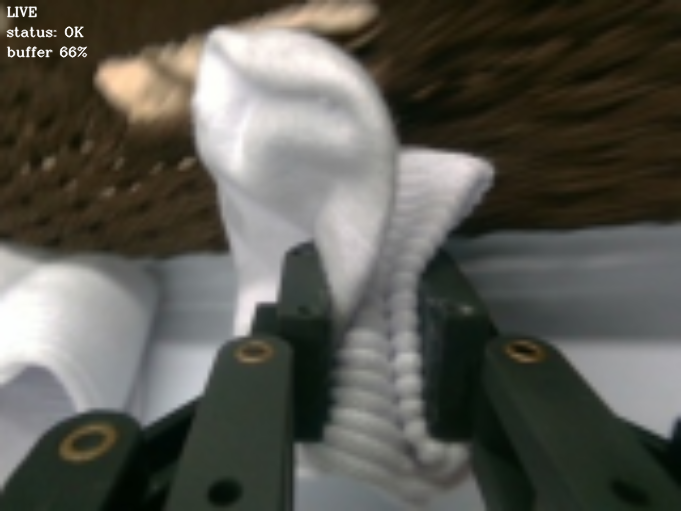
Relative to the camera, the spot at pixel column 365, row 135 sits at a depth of 3.2 inches.
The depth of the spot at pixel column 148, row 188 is 6.4 inches.
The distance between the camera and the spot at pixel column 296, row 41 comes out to 3.1 inches.
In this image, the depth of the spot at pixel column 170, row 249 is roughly 7.3 inches.
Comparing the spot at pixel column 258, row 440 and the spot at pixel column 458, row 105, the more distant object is the spot at pixel column 458, row 105.
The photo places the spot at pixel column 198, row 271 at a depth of 7.2 inches.
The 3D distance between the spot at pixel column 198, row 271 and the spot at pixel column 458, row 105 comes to 4.6 inches.
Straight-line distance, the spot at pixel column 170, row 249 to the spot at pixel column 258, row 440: 5.8 inches.
